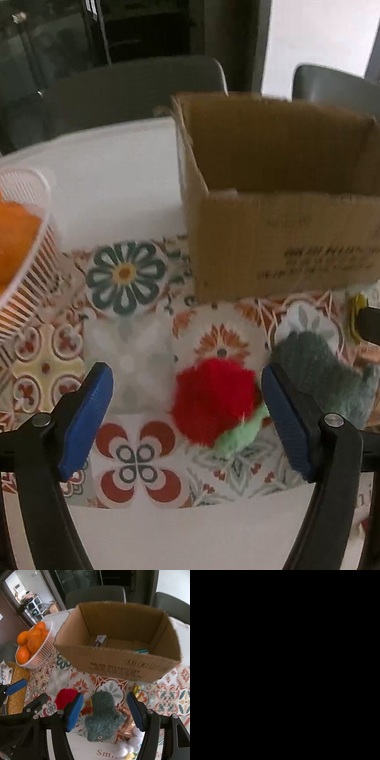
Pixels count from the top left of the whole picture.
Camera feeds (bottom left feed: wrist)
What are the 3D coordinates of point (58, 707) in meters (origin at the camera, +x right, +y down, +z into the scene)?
(-0.101, 0.112, 0.207)

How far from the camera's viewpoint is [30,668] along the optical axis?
34.1 cm

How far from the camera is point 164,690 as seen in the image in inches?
8.06

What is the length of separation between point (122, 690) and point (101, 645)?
0.515 feet

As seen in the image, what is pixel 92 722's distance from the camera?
0.178 metres

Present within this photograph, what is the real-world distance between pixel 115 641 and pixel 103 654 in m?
0.182

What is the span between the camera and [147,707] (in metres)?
0.200

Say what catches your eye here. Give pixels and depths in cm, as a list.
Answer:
- teal plush [103, 717]: 18.0 cm

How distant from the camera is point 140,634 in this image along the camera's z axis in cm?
24.4

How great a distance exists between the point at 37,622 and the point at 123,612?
2001mm

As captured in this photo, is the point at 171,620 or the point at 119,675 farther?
the point at 171,620

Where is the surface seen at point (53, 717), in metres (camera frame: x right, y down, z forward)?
(-0.040, 0.046, 0.067)

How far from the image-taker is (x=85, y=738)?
202 millimetres

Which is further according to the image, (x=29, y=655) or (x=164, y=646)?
(x=29, y=655)

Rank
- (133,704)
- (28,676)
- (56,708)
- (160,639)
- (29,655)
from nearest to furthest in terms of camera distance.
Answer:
(133,704), (160,639), (56,708), (29,655), (28,676)

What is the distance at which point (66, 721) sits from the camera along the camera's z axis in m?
0.066

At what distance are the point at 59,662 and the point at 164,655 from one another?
0.339 metres

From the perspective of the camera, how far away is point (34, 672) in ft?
1.135
